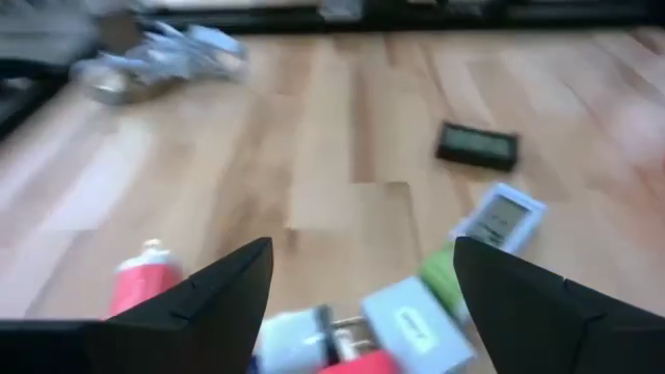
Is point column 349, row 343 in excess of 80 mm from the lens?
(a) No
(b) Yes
b
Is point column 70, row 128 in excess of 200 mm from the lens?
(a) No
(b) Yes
b
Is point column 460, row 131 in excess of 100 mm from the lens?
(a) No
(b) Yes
b
